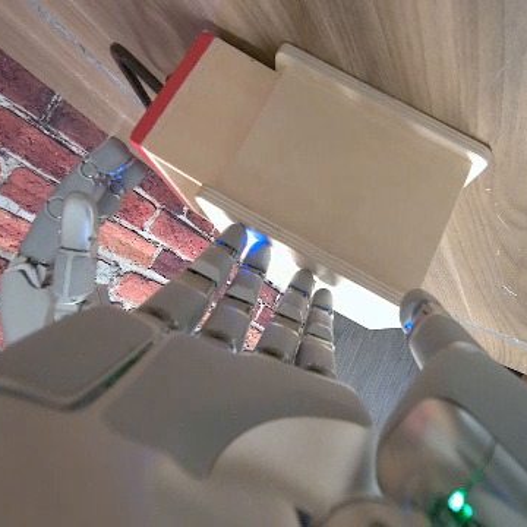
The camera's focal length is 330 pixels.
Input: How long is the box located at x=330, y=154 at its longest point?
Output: Approx. 196 millimeters
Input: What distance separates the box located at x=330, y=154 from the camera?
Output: Approx. 199 millimeters
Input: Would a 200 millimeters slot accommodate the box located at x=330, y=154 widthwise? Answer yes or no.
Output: Yes
